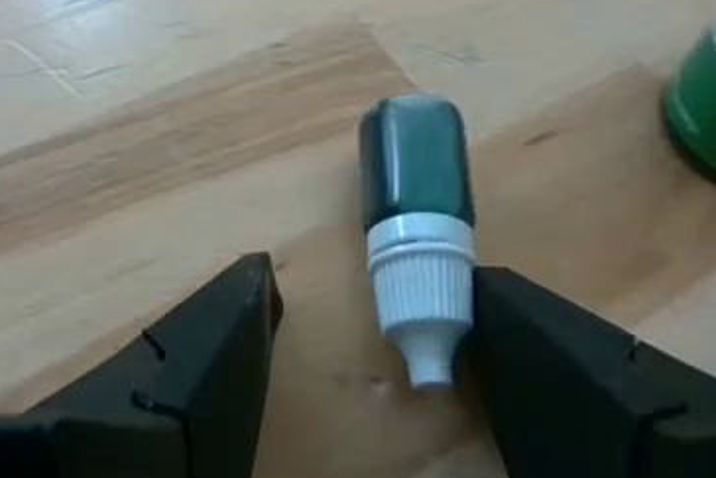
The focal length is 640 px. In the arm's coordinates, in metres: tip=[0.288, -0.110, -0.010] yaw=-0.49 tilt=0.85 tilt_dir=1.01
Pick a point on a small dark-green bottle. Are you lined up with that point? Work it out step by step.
Small dark-green bottle: at (416, 189)
Where the gripper would land if lowered straight down: (371, 286)
Gap right in the picture ≈ 0.004 m
Gap up in the picture ≈ 0.009 m
Picture right, in the arm's axes = (cos(yaw), sin(yaw)) = (cos(-0.49), sin(-0.49)) = (0.882, -0.471)
Picture up, in the arm's axes = (-sin(yaw), cos(yaw)) = (0.471, 0.882)
Move = gap right * picture right + gap up * picture up = 0.004 * (0.882, -0.471) + 0.009 * (0.471, 0.882) = (0.008, 0.006) m
Target = tip + move = (0.288, -0.110) + (0.008, 0.006) = (0.296, -0.104) m
Length of the move = sqrt(0.008^2 + 0.006^2) = 0.010 m
Lined up (within 0.02 m)? 0.010 < 0.02, so yes
